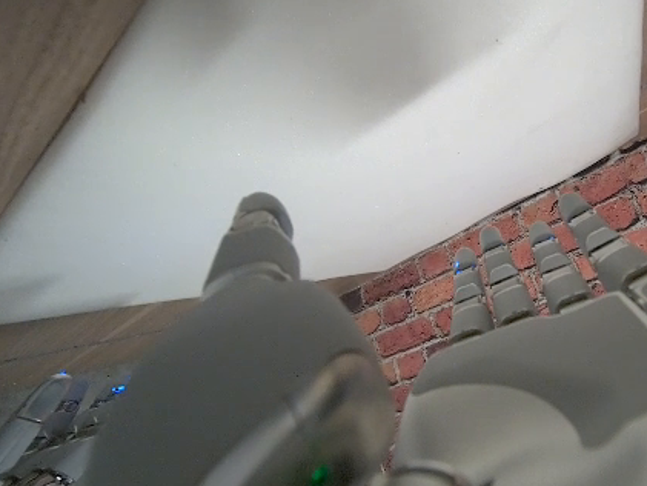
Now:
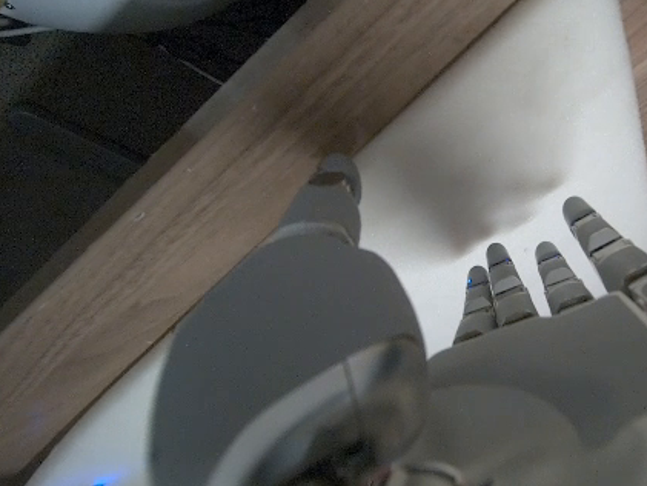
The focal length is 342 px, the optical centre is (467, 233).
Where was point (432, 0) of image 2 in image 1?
out of view
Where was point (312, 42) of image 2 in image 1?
out of view
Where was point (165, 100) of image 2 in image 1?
out of view
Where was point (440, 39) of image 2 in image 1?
out of view
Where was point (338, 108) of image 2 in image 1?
out of view
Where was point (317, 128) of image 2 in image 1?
out of view
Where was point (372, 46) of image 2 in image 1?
out of view
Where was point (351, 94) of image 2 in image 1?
out of view
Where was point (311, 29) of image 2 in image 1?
out of view
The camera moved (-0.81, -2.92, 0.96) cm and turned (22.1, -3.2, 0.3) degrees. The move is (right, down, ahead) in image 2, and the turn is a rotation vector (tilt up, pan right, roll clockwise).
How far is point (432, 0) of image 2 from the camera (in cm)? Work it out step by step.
Match in image 1: out of view, so can't triangulate
Estimated depth ≈ 12.0 cm
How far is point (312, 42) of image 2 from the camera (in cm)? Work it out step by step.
Match in image 1: out of view, so can't triangulate
Estimated depth ≈ 11.8 cm
